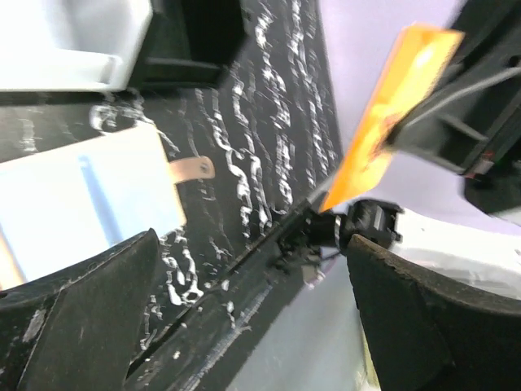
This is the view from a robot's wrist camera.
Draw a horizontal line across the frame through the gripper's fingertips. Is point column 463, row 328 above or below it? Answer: Below.
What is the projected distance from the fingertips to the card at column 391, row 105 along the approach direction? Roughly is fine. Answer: ~4 centimeters.
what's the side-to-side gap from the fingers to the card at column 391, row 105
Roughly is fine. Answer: Right by 6 centimeters.
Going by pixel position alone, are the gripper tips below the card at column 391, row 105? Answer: Yes.
